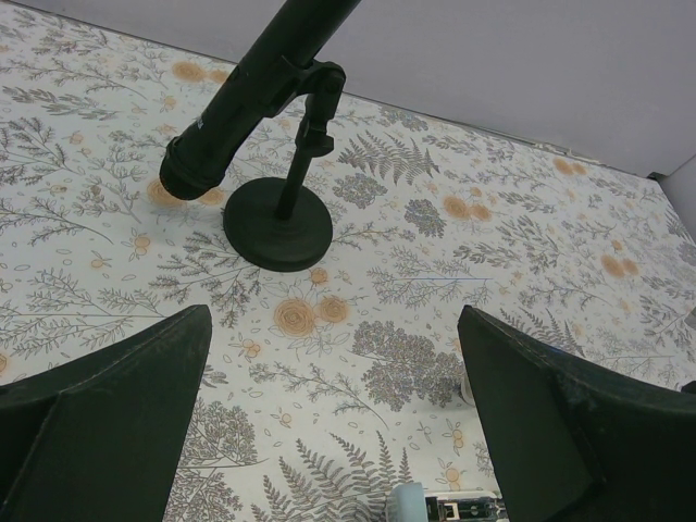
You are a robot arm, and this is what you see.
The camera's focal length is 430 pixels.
1. How far must the arm move sideways so the gripper is aligned with the stand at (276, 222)? A rough figure will do.
It comes to 63 mm to the left.
2. Give me the range from the camera to the stand. A rough figure will do.
The stand sits about 432 mm away.
